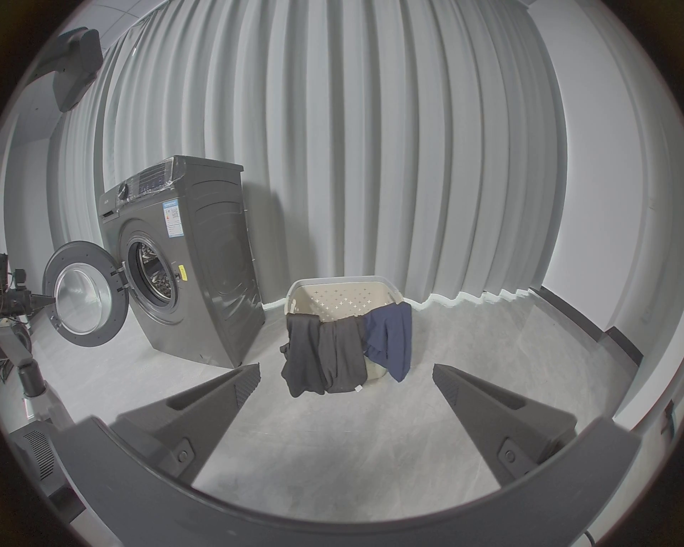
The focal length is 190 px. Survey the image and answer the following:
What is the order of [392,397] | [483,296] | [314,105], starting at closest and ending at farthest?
[392,397], [314,105], [483,296]

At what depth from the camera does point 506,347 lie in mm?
741

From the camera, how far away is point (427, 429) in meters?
0.467

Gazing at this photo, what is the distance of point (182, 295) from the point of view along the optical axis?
1.735 ft

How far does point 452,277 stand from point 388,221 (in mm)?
581

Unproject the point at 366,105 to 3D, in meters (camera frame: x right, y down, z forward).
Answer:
(0.115, -0.807, 0.699)

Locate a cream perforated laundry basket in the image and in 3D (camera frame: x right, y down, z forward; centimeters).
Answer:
[343,295], at (0.3, 9.1, 76.4)

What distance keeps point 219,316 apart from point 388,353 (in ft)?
1.984

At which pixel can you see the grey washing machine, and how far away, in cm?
(188, 256), 46.4 cm

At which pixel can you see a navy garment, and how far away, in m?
(388,338), 0.508 m

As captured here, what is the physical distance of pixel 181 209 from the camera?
411 millimetres

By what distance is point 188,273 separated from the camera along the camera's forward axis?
1.600ft

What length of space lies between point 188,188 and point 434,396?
1100mm

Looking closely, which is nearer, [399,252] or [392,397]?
[392,397]

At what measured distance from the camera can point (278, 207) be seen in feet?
3.118

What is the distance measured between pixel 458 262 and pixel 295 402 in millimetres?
1169

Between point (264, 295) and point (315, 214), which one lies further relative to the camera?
point (264, 295)

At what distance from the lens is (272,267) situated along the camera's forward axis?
3.626 ft

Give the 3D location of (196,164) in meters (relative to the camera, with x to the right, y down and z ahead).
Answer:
(-0.461, -0.343, 0.437)

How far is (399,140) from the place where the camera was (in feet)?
2.596

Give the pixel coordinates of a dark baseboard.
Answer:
(584, 320)

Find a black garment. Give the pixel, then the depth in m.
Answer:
[324,352], 0.506 m
